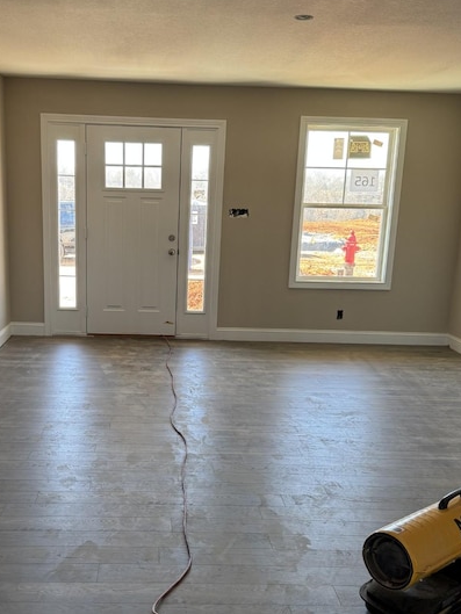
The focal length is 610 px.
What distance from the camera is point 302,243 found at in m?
6.52

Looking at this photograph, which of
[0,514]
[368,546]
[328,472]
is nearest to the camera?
[368,546]

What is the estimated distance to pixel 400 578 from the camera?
7.02 ft

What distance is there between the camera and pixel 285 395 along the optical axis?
479 cm

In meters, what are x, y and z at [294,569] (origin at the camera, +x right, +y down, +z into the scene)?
(0.26, 1.07, 2.48)

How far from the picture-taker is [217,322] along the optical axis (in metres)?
6.52

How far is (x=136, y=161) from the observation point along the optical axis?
20.4 feet

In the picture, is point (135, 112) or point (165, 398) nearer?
point (165, 398)

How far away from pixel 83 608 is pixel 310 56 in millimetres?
4087

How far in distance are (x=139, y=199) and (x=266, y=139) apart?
1.39m

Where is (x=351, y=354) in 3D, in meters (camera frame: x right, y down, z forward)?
(1.19, 0.48, 6.23)

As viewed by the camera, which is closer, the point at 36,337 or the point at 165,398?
the point at 165,398

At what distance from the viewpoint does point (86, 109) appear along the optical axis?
238 inches

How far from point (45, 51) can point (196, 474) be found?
339 centimetres

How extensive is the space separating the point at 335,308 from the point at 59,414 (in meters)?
3.50

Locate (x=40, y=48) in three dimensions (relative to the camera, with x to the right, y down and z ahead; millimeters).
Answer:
(-1415, -1912, 4563)

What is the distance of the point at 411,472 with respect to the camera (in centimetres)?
346

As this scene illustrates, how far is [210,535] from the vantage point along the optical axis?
106 inches

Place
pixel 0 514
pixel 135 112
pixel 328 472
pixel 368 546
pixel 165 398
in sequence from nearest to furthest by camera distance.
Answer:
pixel 368 546, pixel 0 514, pixel 328 472, pixel 165 398, pixel 135 112

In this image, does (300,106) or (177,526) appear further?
(300,106)

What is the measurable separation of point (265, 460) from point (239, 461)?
0.15m

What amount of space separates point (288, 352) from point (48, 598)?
4.26 meters

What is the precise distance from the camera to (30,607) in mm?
2098
